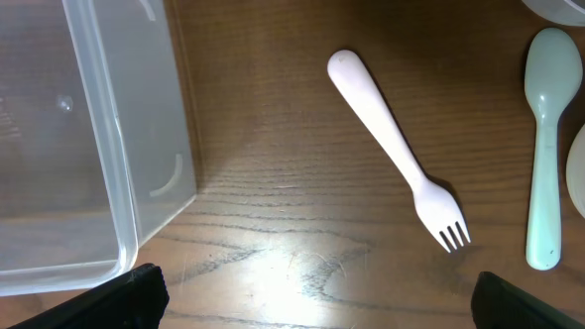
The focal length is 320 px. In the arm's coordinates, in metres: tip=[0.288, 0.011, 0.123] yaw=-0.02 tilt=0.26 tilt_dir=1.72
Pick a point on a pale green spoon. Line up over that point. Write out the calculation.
Pale green spoon: pixel (553, 60)
Going straight down, the gripper lands at: (324, 194)
Offset right in the image ≈ 0.140 m
Offset up in the image ≈ 0.088 m
Image right, in the arm's axes = (cos(yaw), sin(yaw)) = (cos(-0.02), sin(-0.02)) = (1.000, -0.020)
Image up, in the arm's axes = (-sin(yaw), cos(yaw)) = (0.020, 1.000)
Move = offset right * image right + offset up * image up = 0.140 * (1.000, -0.020) + 0.088 * (0.020, 1.000) = (0.142, 0.085) m
Target = tip + move = (0.288, 0.011) + (0.142, 0.085) = (0.430, 0.096) m
Length of the move = sqrt(0.142^2 + 0.085^2) = 0.165 m
Lined up to begin with (within 0.02 m)? 0.165 >= 0.02, so no
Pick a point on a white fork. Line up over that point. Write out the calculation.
White fork: pixel (439, 213)
Going straight down, the gripper lands at: (324, 194)
Offset right in the image ≈ 0.079 m
Offset up in the image ≈ -0.010 m
Image right, in the arm's axes = (cos(yaw), sin(yaw)) = (cos(-0.02), sin(-0.02)) = (1.000, -0.020)
Image up, in the arm's axes = (-sin(yaw), cos(yaw)) = (0.020, 1.000)
Move = offset right * image right + offset up * image up = 0.079 * (1.000, -0.020) + (-0.010) * (0.020, 1.000) = (0.079, -0.012) m
Target = tip + move = (0.288, 0.011) + (0.079, -0.012) = (0.367, -0.001) m
Length of the move = sqrt(0.079^2 + (-0.012)^2) = 0.080 m
Lined up to begin with (within 0.02 m)? 0.080 >= 0.02, so no
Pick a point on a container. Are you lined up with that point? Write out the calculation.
Container: pixel (97, 186)
Going straight down, the gripper lands at: (324, 194)
Offset right in the image ≈ -0.170 m
Offset up in the image ≈ 0.002 m
Image right, in the arm's axes = (cos(yaw), sin(yaw)) = (cos(-0.02), sin(-0.02)) = (1.000, -0.020)
Image up, in the arm's axes = (-sin(yaw), cos(yaw)) = (0.020, 1.000)
Move = offset right * image right + offset up * image up = -0.170 * (1.000, -0.020) + 0.002 * (0.020, 1.000) = (-0.170, 0.005) m
Target = tip + move = (0.288, 0.011) + (-0.170, 0.005) = (0.118, 0.016) m
Length of the move = sqrt((-0.170)^2 + 0.005^2) = 0.170 m
Lined up (within 0.02 m)? 0.170 >= 0.02, so no
